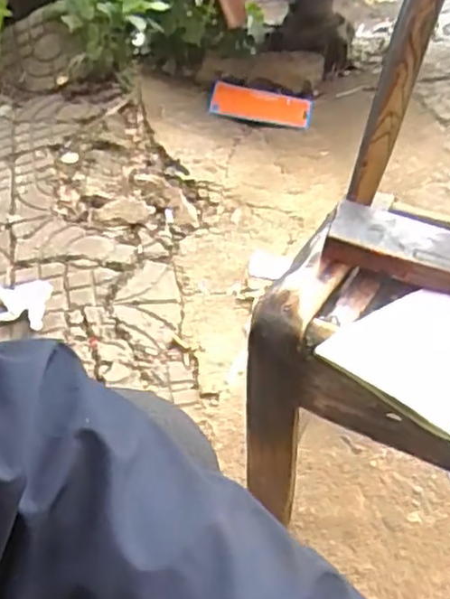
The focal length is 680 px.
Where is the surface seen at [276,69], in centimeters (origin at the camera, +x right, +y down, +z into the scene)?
(12.5, -54.6, 168.2)

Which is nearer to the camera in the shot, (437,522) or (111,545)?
(111,545)

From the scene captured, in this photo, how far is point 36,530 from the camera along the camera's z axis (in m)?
0.233

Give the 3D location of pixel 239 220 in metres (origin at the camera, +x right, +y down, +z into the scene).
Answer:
(0.026, -0.141, 1.255)

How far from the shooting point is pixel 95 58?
163.0 centimetres

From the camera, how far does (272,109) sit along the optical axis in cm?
160.7

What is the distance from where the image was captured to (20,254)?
117.9cm

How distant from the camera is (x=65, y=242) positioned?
118.4 centimetres

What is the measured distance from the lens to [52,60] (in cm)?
167.4

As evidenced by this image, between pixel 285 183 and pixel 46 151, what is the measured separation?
489mm

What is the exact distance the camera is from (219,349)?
3.305 ft

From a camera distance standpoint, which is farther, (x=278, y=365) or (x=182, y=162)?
(x=182, y=162)

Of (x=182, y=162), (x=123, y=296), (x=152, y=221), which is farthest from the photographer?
(x=182, y=162)

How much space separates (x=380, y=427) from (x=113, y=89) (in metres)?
1.212

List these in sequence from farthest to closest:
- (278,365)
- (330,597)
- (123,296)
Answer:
(123,296), (278,365), (330,597)

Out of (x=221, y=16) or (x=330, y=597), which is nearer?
(x=330, y=597)

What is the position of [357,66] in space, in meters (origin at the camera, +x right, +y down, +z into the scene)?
(0.352, -0.614, 1.868)

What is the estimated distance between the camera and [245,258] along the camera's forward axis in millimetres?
1187

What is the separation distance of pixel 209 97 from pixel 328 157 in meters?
0.350

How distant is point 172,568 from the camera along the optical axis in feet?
0.801

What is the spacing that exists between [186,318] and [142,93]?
2.488ft

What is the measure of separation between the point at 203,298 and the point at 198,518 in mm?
850

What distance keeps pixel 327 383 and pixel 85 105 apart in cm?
112.4
